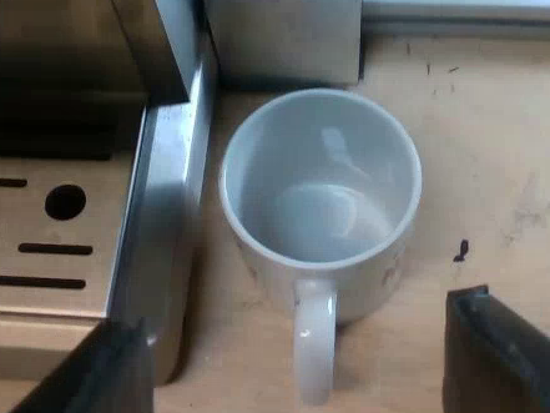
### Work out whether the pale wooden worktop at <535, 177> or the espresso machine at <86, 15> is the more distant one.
pale wooden worktop

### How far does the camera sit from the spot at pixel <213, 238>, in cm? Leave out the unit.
40.8

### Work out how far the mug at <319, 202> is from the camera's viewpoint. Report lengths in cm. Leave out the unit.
40.3

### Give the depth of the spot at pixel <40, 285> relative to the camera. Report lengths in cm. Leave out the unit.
34.7

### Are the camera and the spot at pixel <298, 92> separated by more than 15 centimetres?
yes

